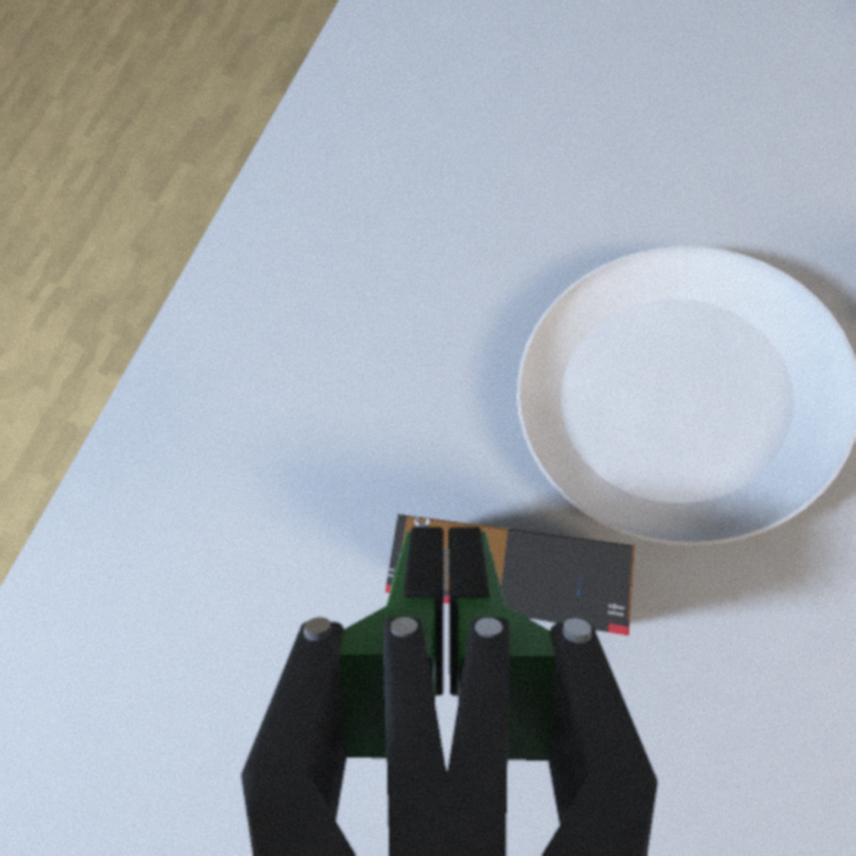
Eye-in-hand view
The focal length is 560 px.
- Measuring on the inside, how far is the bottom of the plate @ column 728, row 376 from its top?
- approximately 1.4 centimeters
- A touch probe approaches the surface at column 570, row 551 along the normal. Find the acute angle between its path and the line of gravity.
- approximately 0 deg
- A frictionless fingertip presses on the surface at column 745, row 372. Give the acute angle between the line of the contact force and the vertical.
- approximately 0 deg
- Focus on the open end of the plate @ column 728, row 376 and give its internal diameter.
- approximately 13.6 centimeters
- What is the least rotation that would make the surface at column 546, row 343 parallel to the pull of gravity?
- approximately 51 deg
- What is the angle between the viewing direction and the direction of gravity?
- approximately 23 deg
